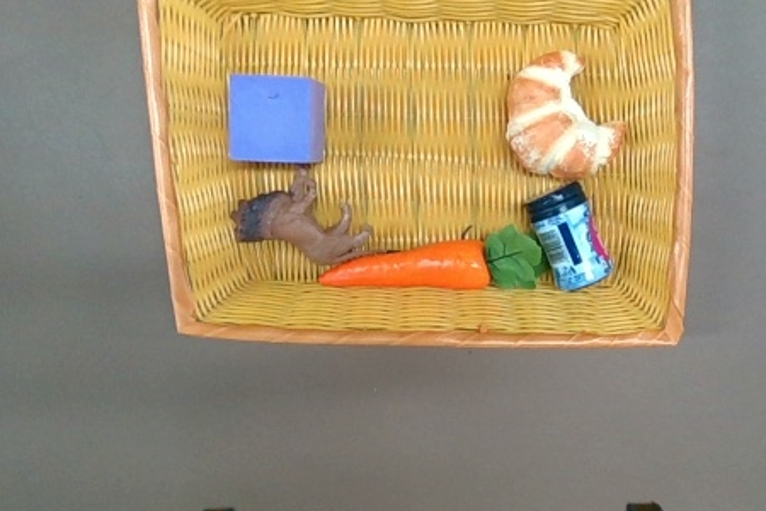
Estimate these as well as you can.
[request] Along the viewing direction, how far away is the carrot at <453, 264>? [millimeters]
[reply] About 523mm
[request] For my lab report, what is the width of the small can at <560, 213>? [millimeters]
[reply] About 42mm
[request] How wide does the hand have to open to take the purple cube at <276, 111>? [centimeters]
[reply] About 6.8cm
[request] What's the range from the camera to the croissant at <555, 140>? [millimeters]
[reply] About 498mm
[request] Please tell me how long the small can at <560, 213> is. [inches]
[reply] About 3.1in
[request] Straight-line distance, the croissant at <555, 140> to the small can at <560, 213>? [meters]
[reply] About 0.055m
